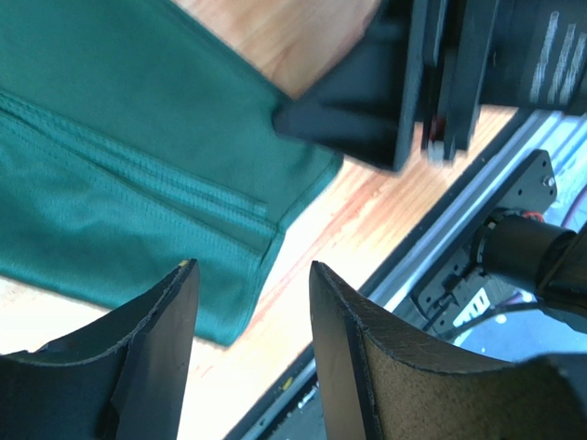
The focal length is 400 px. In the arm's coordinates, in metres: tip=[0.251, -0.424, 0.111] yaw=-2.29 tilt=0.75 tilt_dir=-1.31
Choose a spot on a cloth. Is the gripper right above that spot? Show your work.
Cloth: at (73, 156)
Where the gripper would land: (175, 208)
Offset right in the picture ≈ -0.052 m
Offset up in the picture ≈ 0.034 m
Picture right, in the arm's axes = (cos(yaw), sin(yaw)) = (cos(-2.29), sin(-2.29)) = (-0.659, -0.752)
Picture up, in the arm's axes = (-sin(yaw), cos(yaw)) = (0.752, -0.659)
Move = offset right * picture right + offset up * picture up = -0.052 * (-0.659, -0.752) + 0.034 * (0.752, -0.659) = (0.060, 0.017) m
Goal = tip + move = (0.251, -0.424) + (0.060, 0.017) = (0.311, -0.407) m
Length of the move = sqrt(0.060^2 + 0.017^2) = 0.062 m
Lined up (within 0.02 m)? 0.062 >= 0.02, so no
